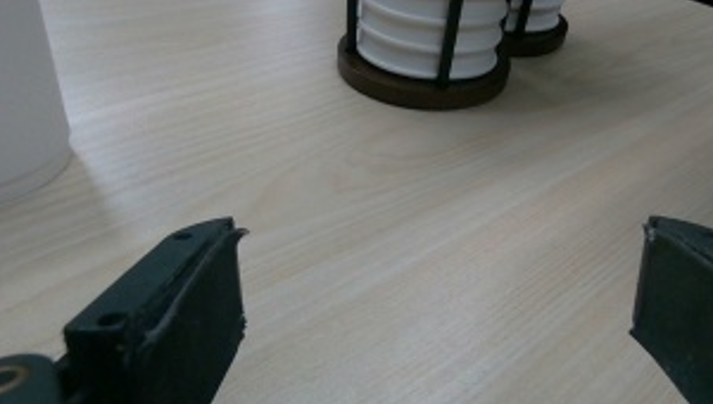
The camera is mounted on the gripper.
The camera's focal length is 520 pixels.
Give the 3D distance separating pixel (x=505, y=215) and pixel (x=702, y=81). 222 mm.
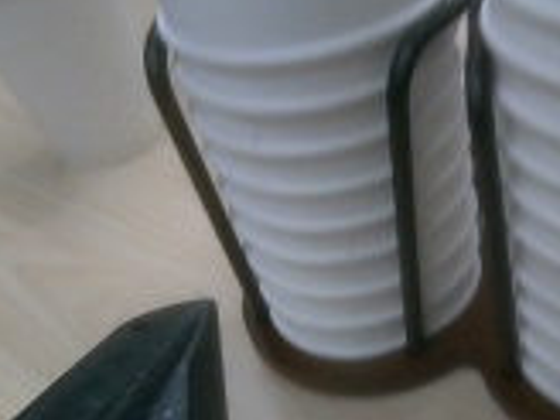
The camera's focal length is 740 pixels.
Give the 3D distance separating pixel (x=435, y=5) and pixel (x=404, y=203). 57 mm.
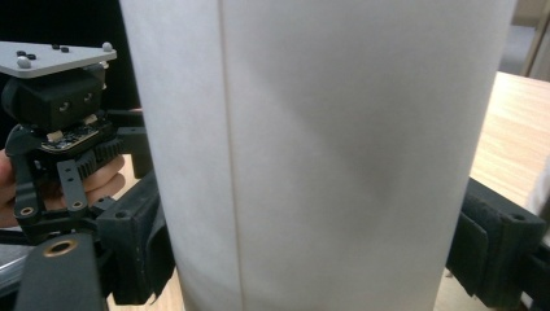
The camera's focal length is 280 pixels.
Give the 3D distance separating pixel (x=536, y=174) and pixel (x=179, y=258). 321 mm.
